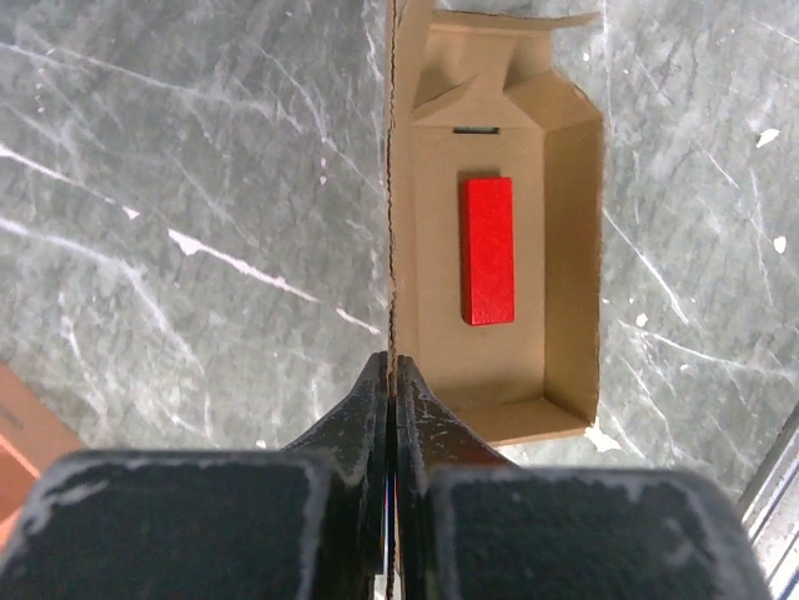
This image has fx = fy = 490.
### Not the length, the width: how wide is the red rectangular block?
3.1 centimeters

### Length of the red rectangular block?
8.7 centimeters

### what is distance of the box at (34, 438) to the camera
28.2 centimeters

